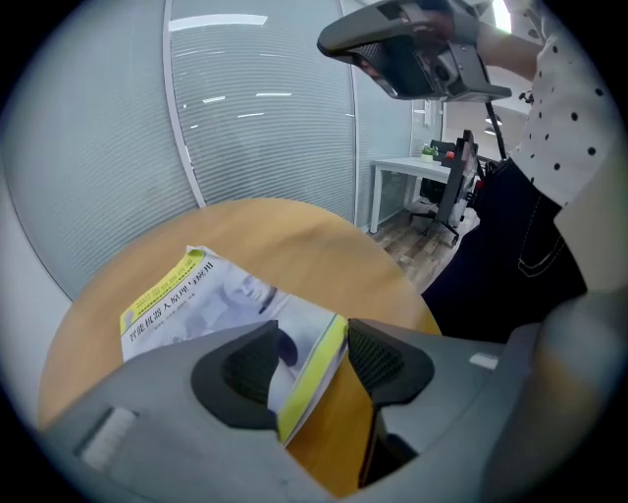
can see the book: 1
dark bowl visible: 0
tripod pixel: tripod not visible
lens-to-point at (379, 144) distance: 113.1 centimeters
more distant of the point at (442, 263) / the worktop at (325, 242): the point at (442, 263)
